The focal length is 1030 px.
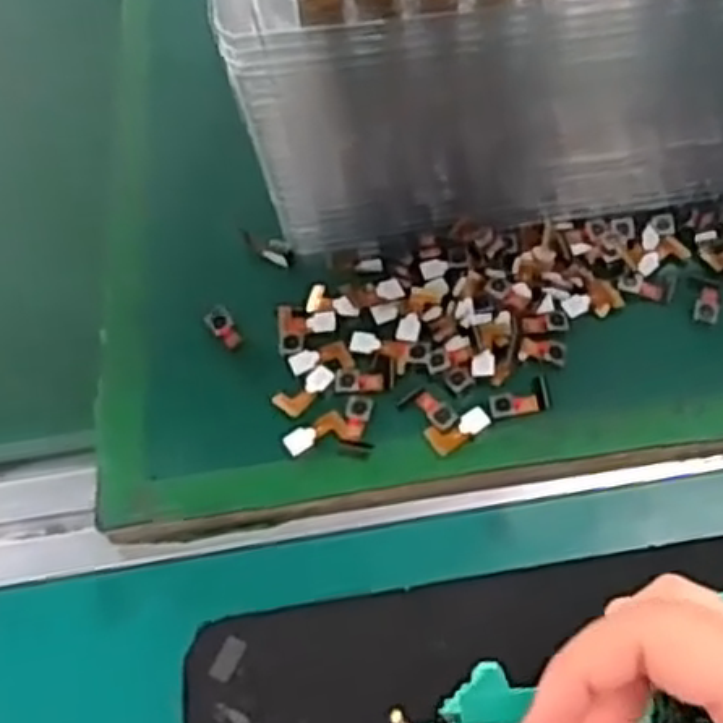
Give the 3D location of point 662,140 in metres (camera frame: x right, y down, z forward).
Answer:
(0.126, -0.093, 0.414)

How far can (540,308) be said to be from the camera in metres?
0.394

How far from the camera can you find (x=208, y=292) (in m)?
0.418

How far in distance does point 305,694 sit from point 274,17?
224 millimetres

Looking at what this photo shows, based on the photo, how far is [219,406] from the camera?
1.302 feet

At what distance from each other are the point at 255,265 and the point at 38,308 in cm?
16.6

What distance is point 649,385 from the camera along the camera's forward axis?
0.379 m

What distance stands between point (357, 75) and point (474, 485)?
16.5cm

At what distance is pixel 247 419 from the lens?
0.393 meters

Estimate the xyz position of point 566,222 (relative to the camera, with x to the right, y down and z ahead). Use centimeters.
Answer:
(8.4, -5.7, 40.7)

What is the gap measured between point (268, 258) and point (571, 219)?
0.405ft

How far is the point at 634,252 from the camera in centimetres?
39.9

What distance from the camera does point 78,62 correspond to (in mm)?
622

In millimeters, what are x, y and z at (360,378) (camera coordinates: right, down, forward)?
(1, 5, 393)

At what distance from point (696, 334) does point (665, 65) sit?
11.7 centimetres

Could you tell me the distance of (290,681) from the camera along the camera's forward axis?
1.190 ft

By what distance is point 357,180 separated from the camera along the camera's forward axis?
1.350 feet
